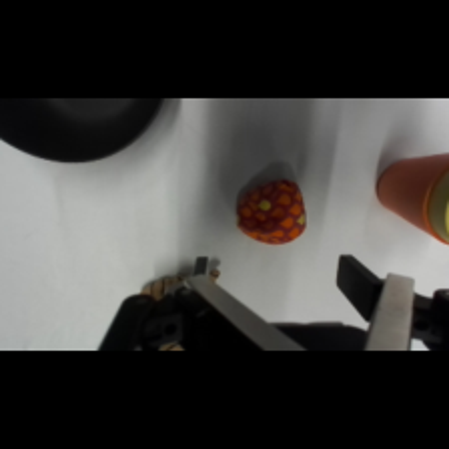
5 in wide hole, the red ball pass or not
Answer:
Yes
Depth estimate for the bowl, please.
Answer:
Somewhere near 9.5 in.
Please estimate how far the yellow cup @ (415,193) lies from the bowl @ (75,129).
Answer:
Straight line: 12.8 in.
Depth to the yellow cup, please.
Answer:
Maybe 8.4 in.
